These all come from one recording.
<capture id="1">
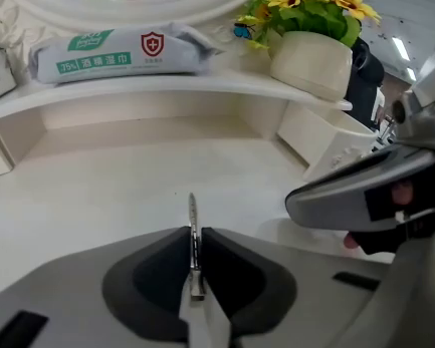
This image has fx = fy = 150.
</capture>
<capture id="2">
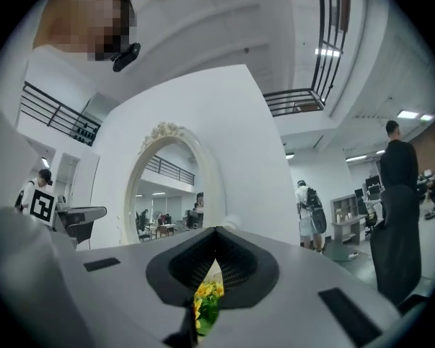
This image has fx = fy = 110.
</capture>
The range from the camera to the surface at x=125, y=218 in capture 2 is 16.5 in.
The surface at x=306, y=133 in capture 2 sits 65.1 in from the camera.
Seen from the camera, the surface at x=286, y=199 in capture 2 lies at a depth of 10.7 in.
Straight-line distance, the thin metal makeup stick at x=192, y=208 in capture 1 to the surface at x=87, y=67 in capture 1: 6.0 in.
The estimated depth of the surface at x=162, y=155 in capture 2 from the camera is 19.1 in.
